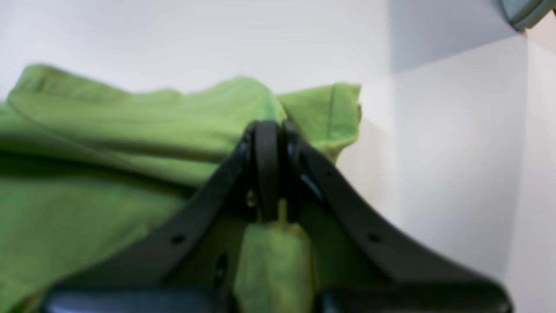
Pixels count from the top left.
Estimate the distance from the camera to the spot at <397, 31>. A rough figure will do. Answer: around 206 millimeters
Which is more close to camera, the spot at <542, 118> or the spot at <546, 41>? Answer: the spot at <542, 118>
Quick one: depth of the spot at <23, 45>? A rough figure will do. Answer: around 160 millimeters
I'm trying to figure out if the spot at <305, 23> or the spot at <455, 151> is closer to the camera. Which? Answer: the spot at <455, 151>
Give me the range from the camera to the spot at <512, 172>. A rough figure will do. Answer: around 169 millimeters
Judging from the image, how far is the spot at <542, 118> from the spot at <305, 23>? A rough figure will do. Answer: around 209 millimeters
